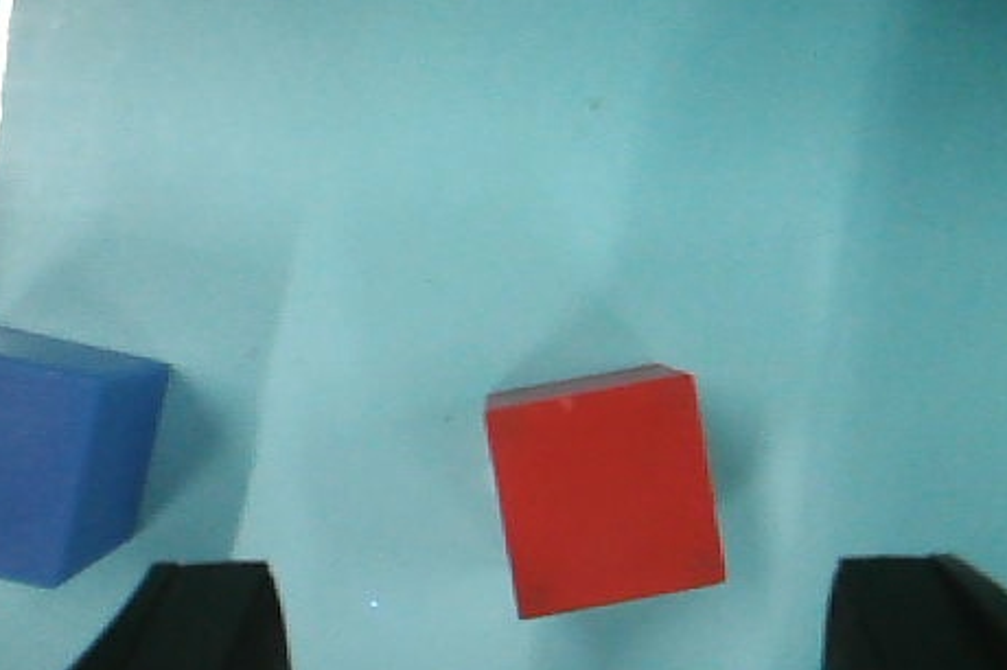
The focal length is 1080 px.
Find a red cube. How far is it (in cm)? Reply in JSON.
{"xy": [603, 489], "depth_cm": 18.3}
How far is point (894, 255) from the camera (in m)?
0.22
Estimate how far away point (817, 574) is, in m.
0.22
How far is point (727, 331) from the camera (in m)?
0.22
